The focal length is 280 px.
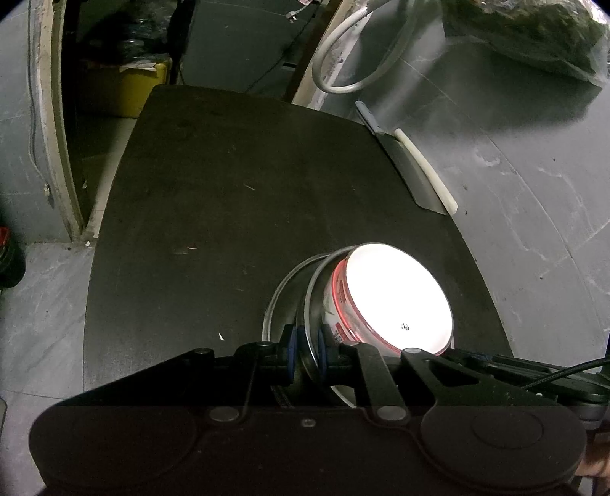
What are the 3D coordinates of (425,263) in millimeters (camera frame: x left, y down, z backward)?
(-149, 0, -339)

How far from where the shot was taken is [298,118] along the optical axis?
1.372ft

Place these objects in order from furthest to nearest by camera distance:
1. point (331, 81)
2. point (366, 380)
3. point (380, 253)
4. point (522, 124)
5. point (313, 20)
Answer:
point (313, 20) → point (331, 81) → point (522, 124) → point (380, 253) → point (366, 380)

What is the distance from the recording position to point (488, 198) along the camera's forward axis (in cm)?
38.1

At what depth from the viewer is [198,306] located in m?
0.200

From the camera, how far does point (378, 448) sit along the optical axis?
0.151 feet

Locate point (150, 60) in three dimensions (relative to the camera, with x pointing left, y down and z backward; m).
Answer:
(0.817, -1.055, -1.025)

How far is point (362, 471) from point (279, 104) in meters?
0.489

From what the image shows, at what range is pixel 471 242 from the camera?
41.3 cm

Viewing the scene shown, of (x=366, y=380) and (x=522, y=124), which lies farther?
(x=522, y=124)

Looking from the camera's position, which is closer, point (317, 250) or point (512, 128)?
point (317, 250)

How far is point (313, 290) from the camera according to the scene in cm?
17.3

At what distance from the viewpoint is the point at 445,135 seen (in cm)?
45.0

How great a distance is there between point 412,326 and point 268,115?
0.368m

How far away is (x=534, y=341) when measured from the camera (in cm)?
30.0

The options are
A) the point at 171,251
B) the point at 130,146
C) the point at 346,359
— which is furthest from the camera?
the point at 130,146

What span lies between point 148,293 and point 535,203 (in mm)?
473

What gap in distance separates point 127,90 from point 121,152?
0.376 metres

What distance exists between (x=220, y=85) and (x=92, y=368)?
1079 mm

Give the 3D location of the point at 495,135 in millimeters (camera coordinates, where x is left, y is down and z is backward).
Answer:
(-305, -207, -354)

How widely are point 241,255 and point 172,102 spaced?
27.3 centimetres

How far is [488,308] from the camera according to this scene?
1.158 ft

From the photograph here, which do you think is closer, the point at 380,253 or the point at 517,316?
the point at 380,253
